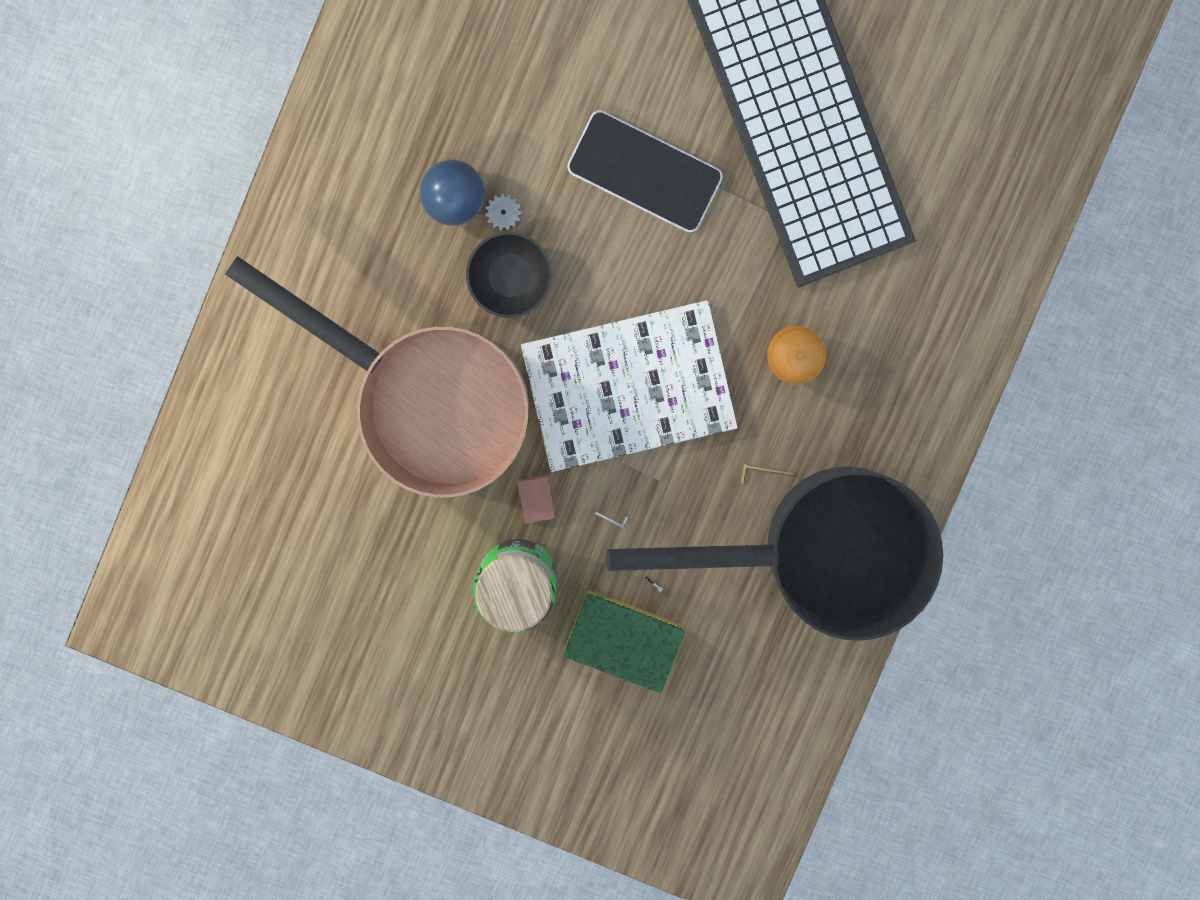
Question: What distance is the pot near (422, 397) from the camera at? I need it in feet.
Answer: about 6.6 feet

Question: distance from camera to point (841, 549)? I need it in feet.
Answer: about 6.6 feet

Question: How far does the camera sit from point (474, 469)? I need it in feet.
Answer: about 6.6 feet

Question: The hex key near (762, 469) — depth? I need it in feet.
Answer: about 6.6 feet

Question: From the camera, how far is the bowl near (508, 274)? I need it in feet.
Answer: about 6.5 feet

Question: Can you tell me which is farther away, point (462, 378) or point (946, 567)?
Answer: point (946, 567)

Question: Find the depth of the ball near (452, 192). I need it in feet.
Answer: about 6.3 feet

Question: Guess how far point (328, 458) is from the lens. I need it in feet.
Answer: about 6.6 feet

